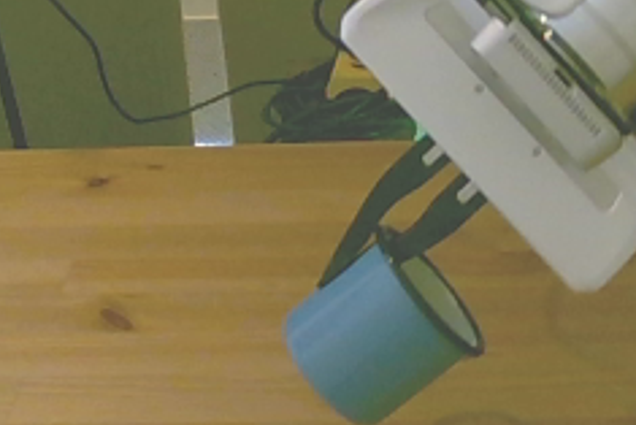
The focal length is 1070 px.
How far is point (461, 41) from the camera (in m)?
0.563
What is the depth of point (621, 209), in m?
0.560
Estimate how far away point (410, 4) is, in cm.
56.1
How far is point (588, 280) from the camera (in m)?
0.565
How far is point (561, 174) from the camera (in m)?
0.561
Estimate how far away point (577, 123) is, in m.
0.559
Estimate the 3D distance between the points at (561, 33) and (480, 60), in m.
0.048
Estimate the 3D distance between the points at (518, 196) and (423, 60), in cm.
8.7
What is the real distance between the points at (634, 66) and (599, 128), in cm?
3.9
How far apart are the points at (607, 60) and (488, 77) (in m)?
0.063
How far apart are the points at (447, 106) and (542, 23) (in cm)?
6.5
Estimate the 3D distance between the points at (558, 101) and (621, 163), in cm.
4.6
